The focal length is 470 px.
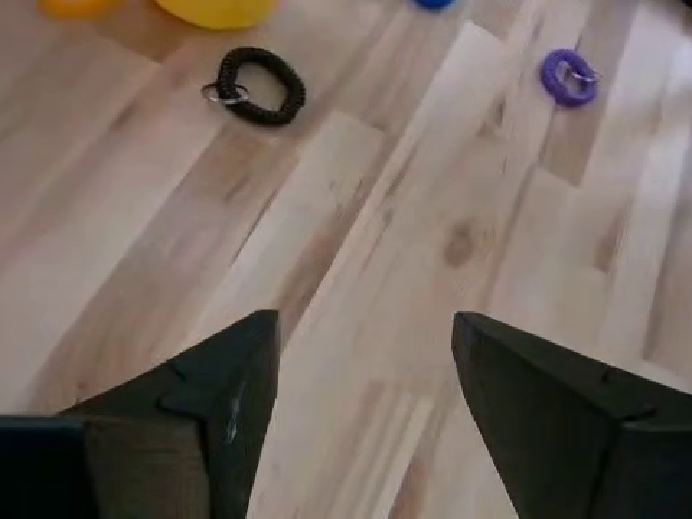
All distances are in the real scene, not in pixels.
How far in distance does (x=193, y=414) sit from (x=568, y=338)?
0.294 m

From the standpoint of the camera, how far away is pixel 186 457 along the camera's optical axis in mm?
56

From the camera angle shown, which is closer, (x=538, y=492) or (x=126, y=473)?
(x=126, y=473)

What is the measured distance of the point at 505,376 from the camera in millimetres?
86

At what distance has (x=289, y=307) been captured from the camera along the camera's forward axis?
24.5cm

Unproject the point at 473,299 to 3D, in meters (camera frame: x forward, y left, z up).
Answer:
(0.284, -0.076, -0.024)

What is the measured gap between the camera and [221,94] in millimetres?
266

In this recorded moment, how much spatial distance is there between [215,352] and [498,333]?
0.053 meters

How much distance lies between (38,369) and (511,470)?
0.682 ft

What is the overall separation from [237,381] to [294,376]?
0.550 ft

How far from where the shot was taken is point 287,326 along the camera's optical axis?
0.241 meters

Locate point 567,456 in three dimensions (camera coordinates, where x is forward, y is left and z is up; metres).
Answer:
(0.070, -0.032, -0.029)

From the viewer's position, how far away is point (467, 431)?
267 mm

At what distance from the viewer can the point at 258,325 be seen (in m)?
0.093

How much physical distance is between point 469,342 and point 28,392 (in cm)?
20.0

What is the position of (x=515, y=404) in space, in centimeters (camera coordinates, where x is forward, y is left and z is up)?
(8.3, -2.9, -2.5)

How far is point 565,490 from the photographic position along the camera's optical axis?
0.230 feet

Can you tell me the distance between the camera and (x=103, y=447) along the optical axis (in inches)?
1.47

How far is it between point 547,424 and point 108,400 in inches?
2.56
